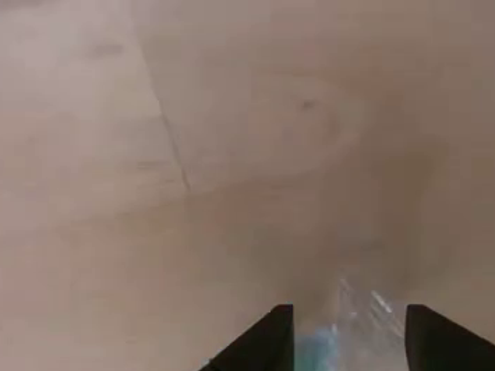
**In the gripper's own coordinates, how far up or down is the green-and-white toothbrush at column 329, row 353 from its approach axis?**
16 mm down

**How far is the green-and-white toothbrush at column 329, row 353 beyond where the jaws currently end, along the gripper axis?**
Around 11 mm

